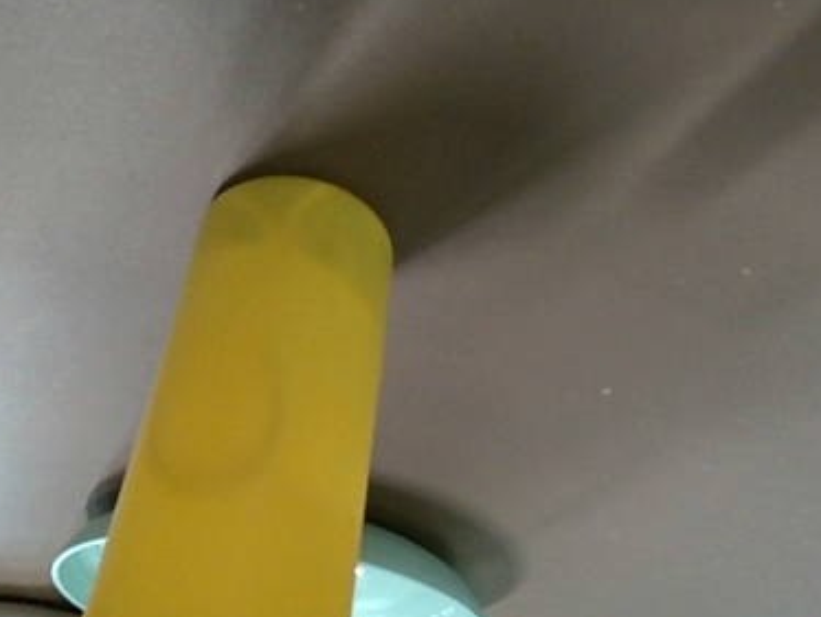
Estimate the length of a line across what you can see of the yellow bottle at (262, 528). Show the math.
Real span ~ 4.5 cm
Endpoints: (116, 511), (358, 540)
Span in pixels = sqrt((358 - 116)**2 + (540 - 511)**2) = 244 px
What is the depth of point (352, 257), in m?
0.183
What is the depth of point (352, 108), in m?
0.173
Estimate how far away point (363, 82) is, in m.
0.167
